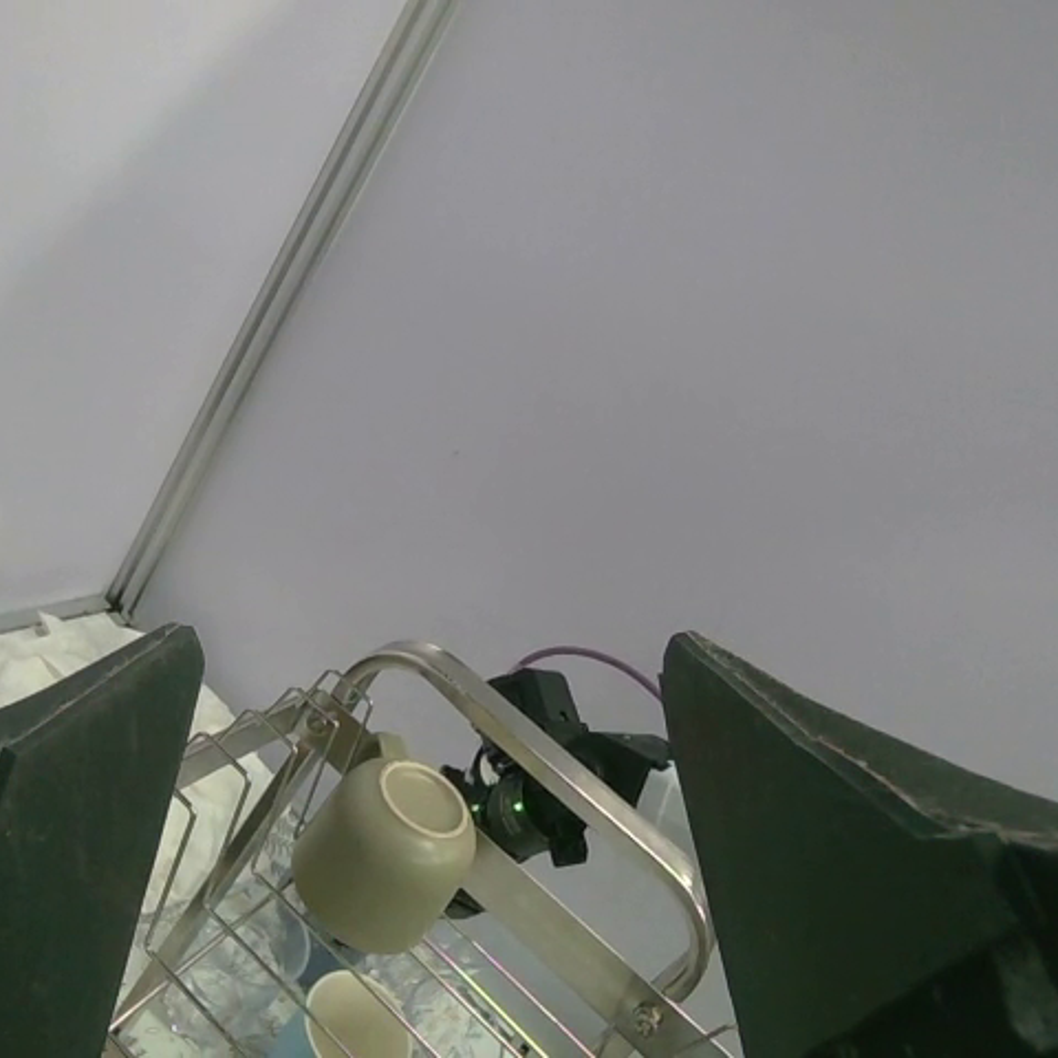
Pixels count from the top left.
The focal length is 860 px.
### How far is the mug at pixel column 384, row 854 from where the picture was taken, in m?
0.316 meters

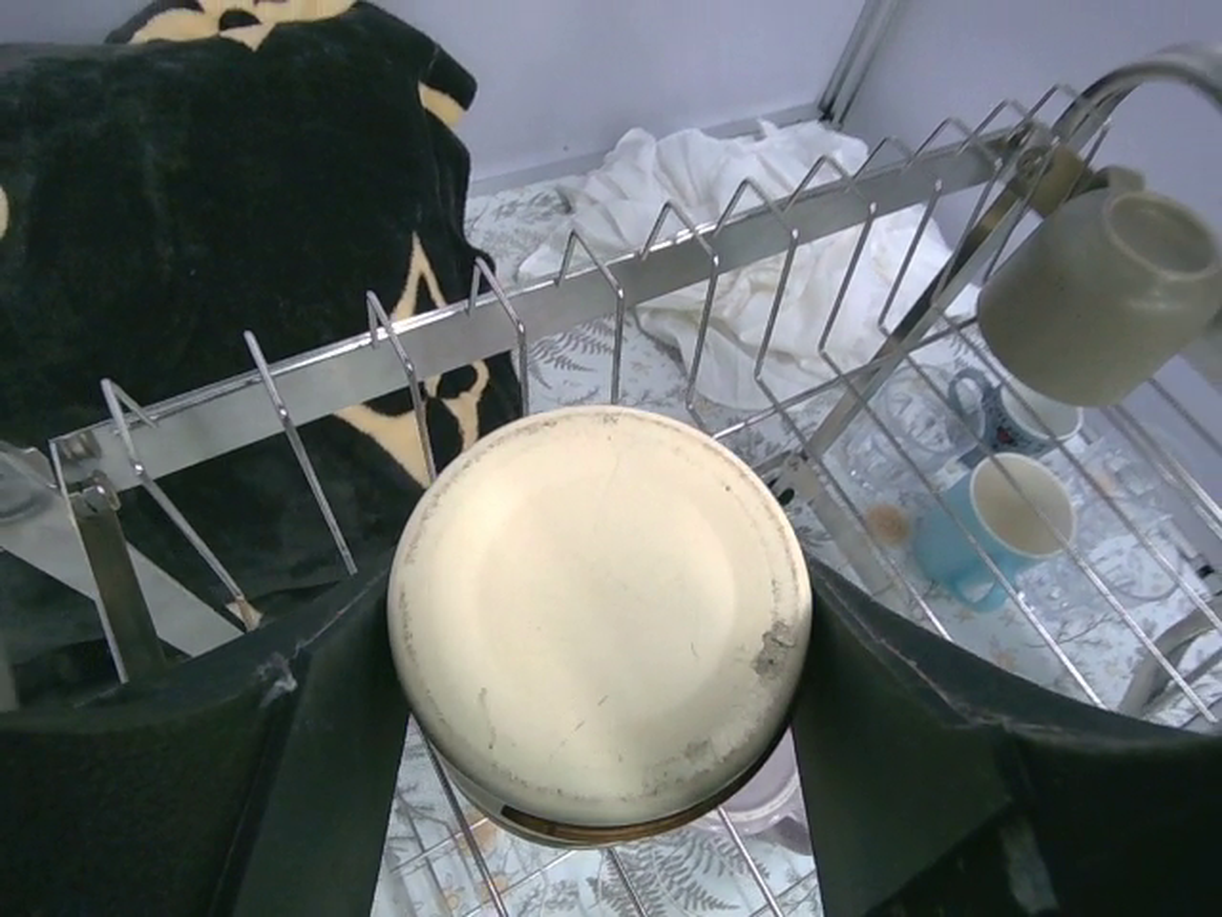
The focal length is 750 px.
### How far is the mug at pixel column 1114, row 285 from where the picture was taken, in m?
0.234 meters

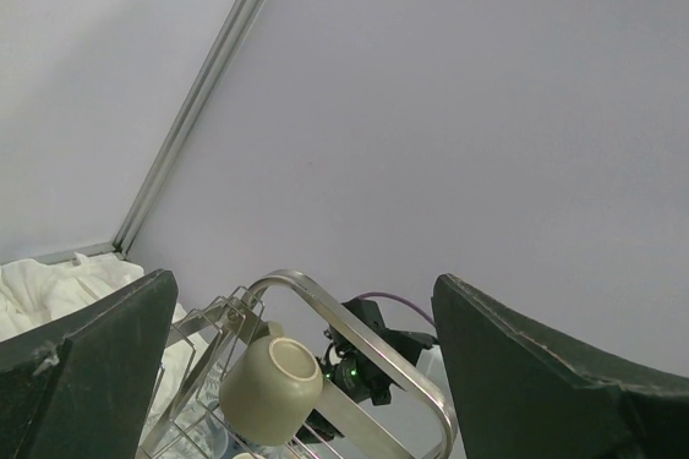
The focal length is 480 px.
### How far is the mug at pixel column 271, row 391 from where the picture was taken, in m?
0.311 meters

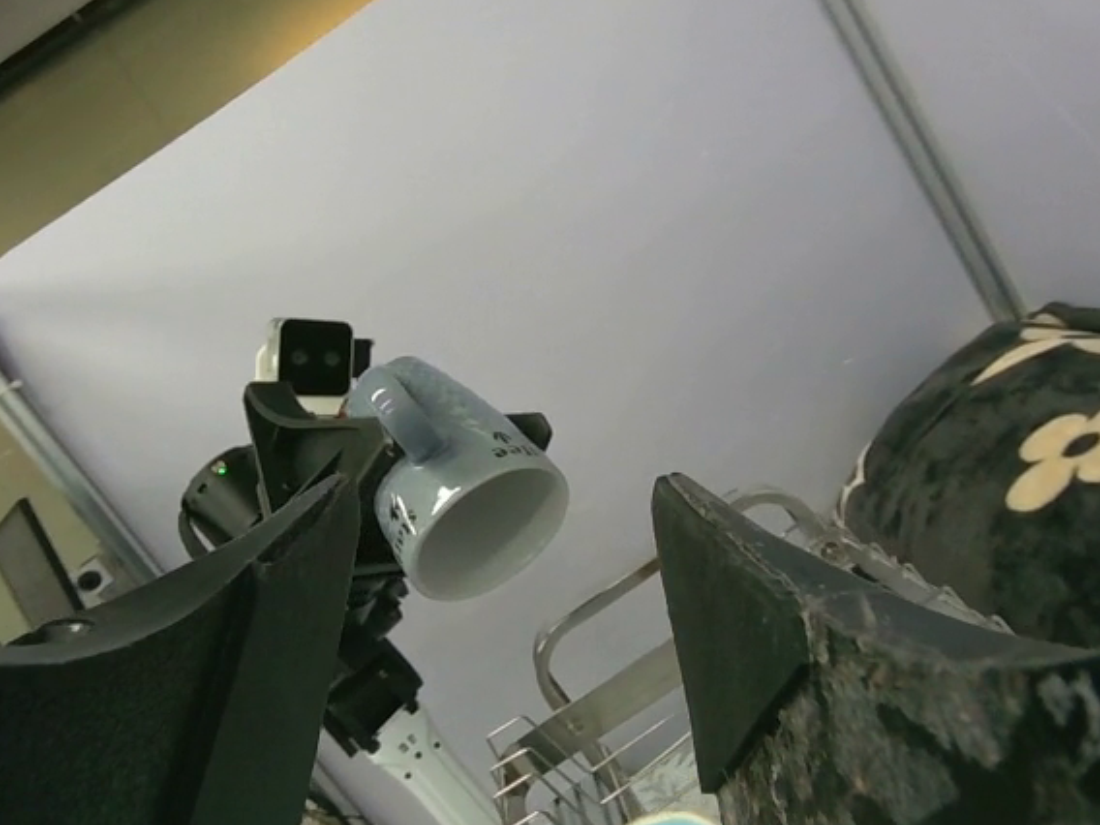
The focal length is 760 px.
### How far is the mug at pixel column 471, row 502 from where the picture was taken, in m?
0.279 meters

